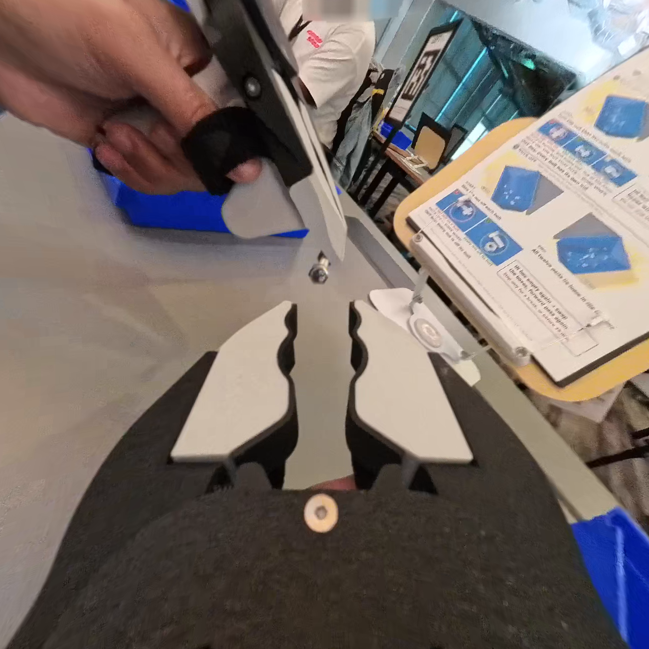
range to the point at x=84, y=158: 34 centimetres
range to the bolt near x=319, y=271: 15 centimetres
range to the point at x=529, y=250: 34 centimetres
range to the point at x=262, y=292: 35 centimetres
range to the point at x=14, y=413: 16 centimetres
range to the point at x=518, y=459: 6 centimetres
